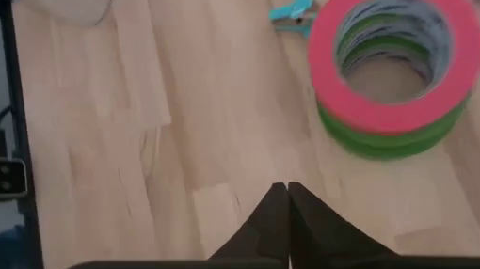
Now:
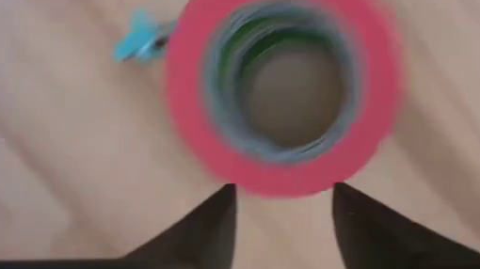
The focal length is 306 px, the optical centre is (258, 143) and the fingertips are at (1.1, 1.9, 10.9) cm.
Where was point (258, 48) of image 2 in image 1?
[374, 43]
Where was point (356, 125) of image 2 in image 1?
[436, 89]
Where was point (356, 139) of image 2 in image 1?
[433, 100]
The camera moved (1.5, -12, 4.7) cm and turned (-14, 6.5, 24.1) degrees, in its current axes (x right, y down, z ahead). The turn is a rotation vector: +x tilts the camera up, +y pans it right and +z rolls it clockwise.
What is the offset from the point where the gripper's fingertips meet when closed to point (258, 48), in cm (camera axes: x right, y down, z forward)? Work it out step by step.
In image 1: (374, 43)
Lens distortion: small
With the camera's turn undone = (374, 43) rotated by (14, -6.5, -24.1) degrees = (277, -80)
Parallax in y = -80 - 48 = -128 px
Pixels from centre = -80 - 143 = -223 px
Depth = (focal length × move down - pixels from centre × move ahead) / parallax = (306 × (-12) - (-223) × 4.7) / (-128) = (-3672 - (-1048.1)) / (-128) = -2623.9 / (-128) = 20.5 cm
Right of the camera = (x - centre x) × depth / focal length = (258 - 258) × 20.5 / 306 = 0.0 cm
Down from the camera = (y - centre y) × depth / focal length = (48 - 143) × 20.5 / 306 = -6.4 cm
From the fingertips = (right, down, depth) - fingertips = (0.0, -6.4, 20.5) - (1.1, 1.9, 10.9) = (-1.1, -8.3, 9.6) cm
Would closing now pinch that exact spot? no
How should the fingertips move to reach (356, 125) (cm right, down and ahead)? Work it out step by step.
In image 1: (436, 89)
Lens distortion: small
With the camera's turn undone = (436, 89) rotated by (14, -6.5, -24.1) degrees = (354, -53)
Parallax in y = -53 - 125 = -178 px
Pixels from centre = -53 - 143 = -196 px
Depth = (focal length × move down - pixels from centre × move ahead) / parallax = (306 × (-12) - (-196) × 4.7) / (-178) = (-3672 - (-921.2)) / (-178) = -2750.8 / (-178) = 15.5 cm
Right of the camera = (x - centre x) × depth / focal length = (356 - 258) × 15.5 / 306 = 5.0 cm
Down from the camera = (y - centre y) × depth / focal length = (125 - 143) × 15.5 / 306 = -0.9 cm
From the fingertips = (right, down, depth) - fingertips = (5.0, -0.9, 15.5) - (1.1, 1.9, 10.9) = (3.9, -2.8, 4.6) cm
Would closing now pinch that exact spot? no
